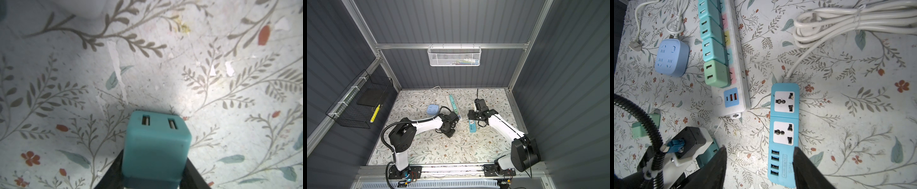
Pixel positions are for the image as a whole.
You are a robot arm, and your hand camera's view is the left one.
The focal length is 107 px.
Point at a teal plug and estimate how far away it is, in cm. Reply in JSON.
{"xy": [155, 139], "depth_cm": 6.3}
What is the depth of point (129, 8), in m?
0.062
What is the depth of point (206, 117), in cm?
8.6
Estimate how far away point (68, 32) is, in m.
0.065
